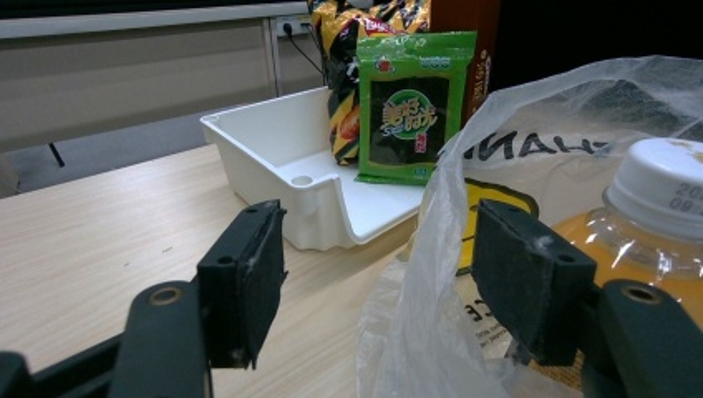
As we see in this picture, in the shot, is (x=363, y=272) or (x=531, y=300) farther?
(x=363, y=272)

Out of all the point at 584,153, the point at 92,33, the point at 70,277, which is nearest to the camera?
the point at 584,153

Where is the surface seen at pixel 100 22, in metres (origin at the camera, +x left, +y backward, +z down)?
(0.842, -1.197, -0.593)

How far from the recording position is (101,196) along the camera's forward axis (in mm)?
394

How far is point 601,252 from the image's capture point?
4.43 inches

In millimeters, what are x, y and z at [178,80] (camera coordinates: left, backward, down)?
(680, -1407, -467)

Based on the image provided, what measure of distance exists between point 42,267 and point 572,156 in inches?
16.67

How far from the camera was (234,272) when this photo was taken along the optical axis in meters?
0.069

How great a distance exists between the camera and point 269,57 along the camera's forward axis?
5.144ft

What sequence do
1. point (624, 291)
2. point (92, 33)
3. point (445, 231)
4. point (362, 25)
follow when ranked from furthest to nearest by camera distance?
point (92, 33) → point (362, 25) → point (445, 231) → point (624, 291)

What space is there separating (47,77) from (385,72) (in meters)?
1.341

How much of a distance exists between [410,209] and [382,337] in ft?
0.386

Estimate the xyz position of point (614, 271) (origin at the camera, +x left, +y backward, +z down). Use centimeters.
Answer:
(-8.0, -10.9, 2.2)

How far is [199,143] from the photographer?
198.3 centimetres

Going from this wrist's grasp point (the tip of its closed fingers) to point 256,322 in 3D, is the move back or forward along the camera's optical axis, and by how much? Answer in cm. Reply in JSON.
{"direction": "back", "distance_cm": 3.5}

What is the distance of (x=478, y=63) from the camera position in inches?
14.01

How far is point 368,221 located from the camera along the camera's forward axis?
0.349 m

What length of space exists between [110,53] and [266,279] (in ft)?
4.966

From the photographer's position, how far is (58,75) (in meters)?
1.189

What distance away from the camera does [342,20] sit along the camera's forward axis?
389 mm

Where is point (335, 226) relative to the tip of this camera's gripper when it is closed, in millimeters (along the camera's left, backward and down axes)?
(23, -183, 15)

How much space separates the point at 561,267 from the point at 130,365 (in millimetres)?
74

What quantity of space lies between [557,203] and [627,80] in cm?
9.0

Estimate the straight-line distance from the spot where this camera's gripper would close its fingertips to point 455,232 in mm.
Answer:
38

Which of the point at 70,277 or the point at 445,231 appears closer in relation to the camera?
the point at 445,231

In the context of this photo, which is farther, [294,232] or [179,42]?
[179,42]

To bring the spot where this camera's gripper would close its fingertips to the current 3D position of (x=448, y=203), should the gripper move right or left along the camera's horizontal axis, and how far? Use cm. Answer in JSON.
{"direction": "right", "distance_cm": 3.0}
